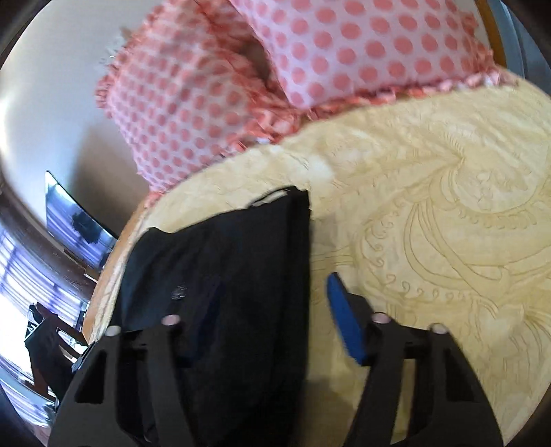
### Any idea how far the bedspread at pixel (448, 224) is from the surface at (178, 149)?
About 46.5 cm.

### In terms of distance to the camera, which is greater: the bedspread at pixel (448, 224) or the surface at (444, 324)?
I think the bedspread at pixel (448, 224).

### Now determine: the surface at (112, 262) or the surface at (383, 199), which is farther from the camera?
The surface at (112, 262).

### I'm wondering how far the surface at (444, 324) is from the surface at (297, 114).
I get 32.8 cm.

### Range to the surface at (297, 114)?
Somewhere near 30.5 cm.

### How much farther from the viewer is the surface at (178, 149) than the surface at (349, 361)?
Estimated 31.1 cm.

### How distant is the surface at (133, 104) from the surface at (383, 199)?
~54.5 cm

